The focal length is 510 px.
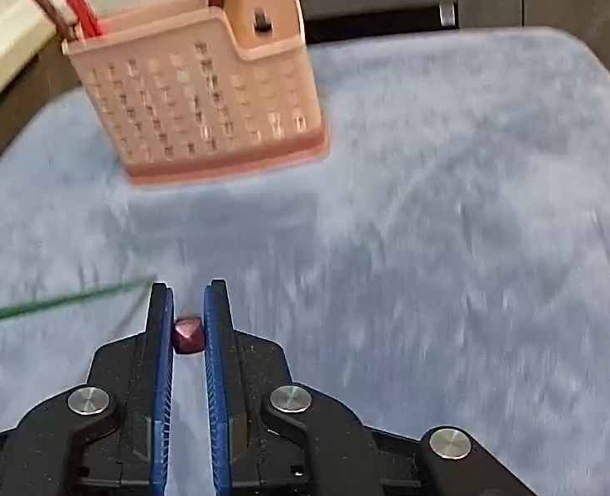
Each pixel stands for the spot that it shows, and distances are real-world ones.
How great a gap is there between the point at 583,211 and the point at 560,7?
1.944ft

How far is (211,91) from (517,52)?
1.097 ft

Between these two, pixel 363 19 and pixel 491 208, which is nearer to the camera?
pixel 491 208

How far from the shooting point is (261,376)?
0.299ft

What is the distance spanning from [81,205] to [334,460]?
1.404 ft

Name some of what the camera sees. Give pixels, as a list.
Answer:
- dark red chopstick (188, 336)
- green chopstick (31, 307)

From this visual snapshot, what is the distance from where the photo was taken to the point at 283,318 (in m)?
0.322

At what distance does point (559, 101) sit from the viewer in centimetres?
41.8

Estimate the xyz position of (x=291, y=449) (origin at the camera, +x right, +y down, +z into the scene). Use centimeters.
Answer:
(-0.1, 3.1, 7.6)

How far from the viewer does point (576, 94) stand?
42.3cm

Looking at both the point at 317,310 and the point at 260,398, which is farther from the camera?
the point at 317,310

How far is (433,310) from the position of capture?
0.306m

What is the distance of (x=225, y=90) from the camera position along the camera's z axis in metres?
0.373

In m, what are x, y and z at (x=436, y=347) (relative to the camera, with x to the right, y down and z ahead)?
(0.077, 0.058, 0.289)

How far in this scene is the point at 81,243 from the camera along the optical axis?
401 mm

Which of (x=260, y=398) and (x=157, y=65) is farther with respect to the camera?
(x=157, y=65)

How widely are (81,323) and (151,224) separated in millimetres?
103

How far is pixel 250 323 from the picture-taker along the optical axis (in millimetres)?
323
